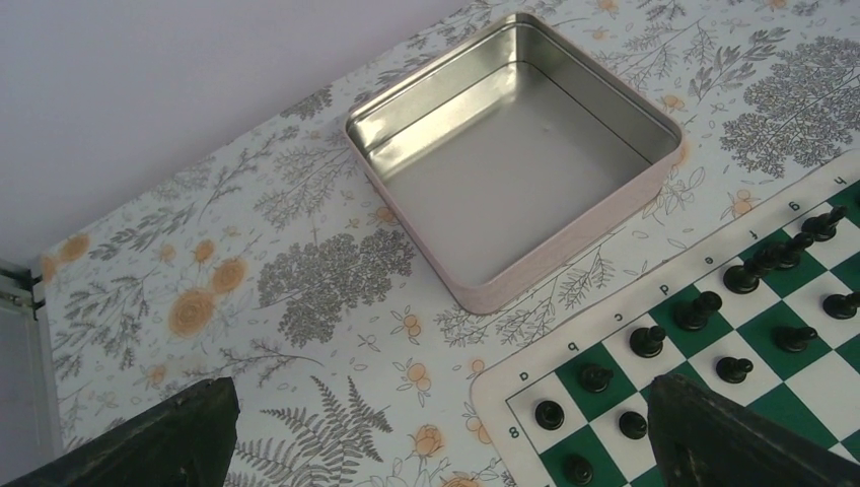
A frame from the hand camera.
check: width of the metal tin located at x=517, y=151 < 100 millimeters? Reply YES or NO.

NO

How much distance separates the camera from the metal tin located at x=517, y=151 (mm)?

around 366 millimeters

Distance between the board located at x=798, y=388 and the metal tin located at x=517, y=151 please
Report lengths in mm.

around 243 millimeters

